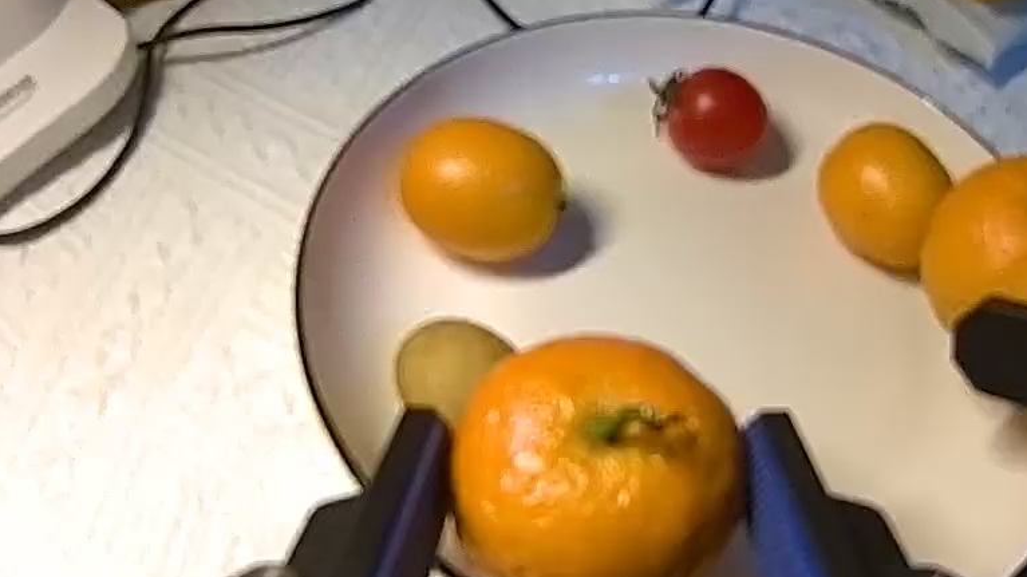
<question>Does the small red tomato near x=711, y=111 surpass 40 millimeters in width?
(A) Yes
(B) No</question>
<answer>(B)</answer>
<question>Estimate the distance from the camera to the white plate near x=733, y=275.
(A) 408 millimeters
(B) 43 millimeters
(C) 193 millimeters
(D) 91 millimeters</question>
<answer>(C)</answer>
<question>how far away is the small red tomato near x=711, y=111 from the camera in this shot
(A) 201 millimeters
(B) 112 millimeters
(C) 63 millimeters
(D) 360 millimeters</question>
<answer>(A)</answer>
